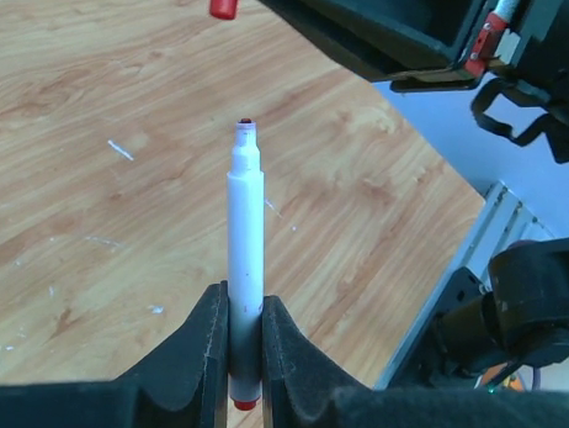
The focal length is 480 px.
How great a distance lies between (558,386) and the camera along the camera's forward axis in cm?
54.3

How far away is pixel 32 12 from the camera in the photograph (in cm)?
43.2

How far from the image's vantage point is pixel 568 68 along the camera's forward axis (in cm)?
19.3

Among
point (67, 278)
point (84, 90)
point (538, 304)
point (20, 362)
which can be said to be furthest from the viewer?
point (84, 90)

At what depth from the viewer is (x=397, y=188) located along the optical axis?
574 millimetres

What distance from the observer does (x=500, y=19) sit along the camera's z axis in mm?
160

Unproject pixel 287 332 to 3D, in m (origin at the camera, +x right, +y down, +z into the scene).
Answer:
(0.001, 0.026, 0.106)

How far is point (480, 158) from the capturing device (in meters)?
0.703

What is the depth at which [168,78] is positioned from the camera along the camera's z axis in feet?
1.567

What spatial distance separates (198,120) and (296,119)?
124mm

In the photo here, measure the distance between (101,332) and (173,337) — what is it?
245 millimetres

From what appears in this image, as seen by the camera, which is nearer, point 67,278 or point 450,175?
point 67,278

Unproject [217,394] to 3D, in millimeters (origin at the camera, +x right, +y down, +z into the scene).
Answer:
(-14, 37, 96)

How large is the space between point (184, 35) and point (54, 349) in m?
0.364

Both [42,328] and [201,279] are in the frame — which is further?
[201,279]

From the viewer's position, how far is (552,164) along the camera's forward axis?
660 millimetres

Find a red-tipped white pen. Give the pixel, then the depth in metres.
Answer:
(243, 218), 0.119 metres

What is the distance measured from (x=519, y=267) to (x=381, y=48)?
11.34 inches
